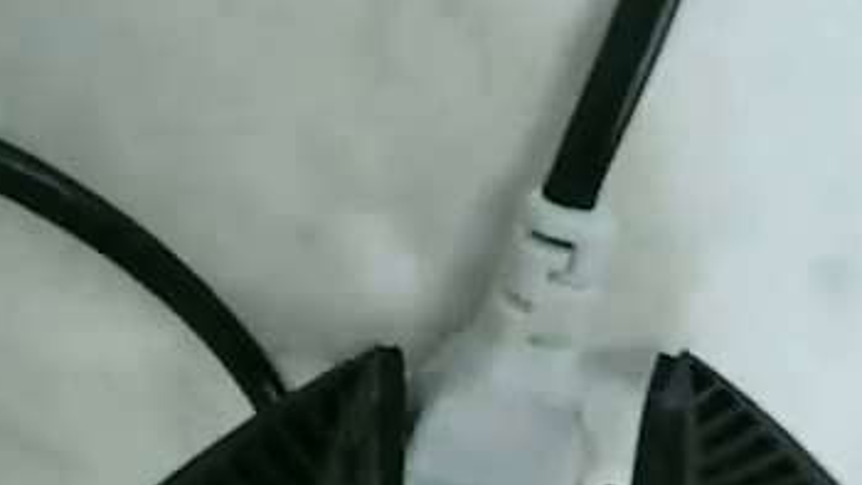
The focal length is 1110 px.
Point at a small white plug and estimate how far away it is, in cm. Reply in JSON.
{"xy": [498, 456], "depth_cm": 12.5}
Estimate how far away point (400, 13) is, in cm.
10.6
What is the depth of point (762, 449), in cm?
10.9
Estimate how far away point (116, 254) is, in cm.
11.8
